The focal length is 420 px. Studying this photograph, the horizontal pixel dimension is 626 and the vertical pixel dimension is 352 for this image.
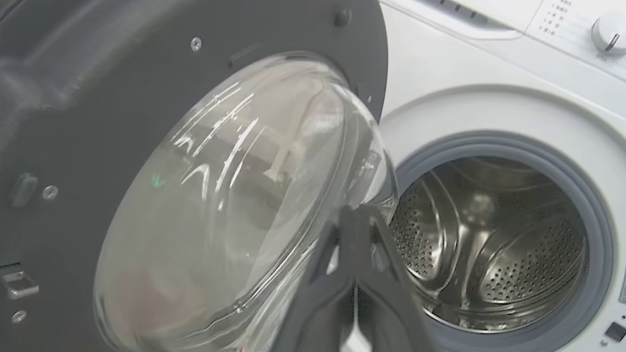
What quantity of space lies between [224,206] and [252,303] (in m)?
0.07

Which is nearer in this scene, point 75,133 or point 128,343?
point 75,133

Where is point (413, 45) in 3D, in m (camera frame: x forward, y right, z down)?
(0.550, 0.135, -0.174)

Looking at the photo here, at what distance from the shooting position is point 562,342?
539 millimetres

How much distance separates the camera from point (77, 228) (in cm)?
23.2

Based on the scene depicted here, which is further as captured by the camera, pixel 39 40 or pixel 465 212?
pixel 465 212

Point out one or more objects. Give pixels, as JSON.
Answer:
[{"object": "open drum", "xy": [492, 245]}, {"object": "glass bowl", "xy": [234, 192]}]

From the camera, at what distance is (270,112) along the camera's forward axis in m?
0.28

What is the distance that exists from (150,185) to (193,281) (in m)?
0.07

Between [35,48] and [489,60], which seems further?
[489,60]

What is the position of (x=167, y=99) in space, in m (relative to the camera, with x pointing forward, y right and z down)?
(0.239, -0.079, -0.042)

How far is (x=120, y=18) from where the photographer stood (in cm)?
20.7

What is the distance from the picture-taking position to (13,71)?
0.19m

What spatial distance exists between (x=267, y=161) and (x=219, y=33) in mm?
83

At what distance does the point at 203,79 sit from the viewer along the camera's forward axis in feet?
0.83

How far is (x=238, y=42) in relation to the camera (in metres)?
0.26

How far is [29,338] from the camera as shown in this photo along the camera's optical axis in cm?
23.9

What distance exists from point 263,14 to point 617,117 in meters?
0.45
